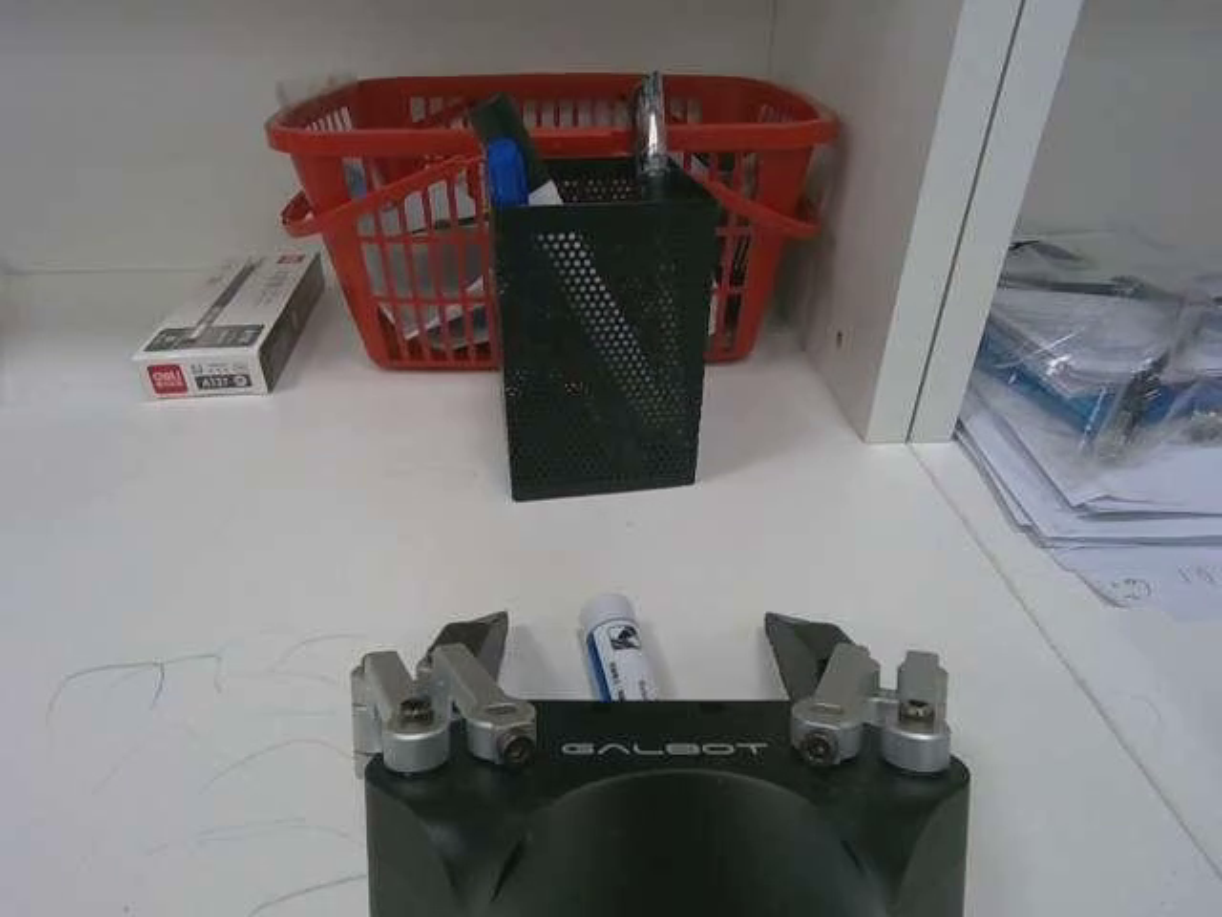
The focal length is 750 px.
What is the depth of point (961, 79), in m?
0.240
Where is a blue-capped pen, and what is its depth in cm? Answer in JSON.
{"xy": [506, 174], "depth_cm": 21.8}
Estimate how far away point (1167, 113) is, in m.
0.471
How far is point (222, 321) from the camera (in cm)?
36.9
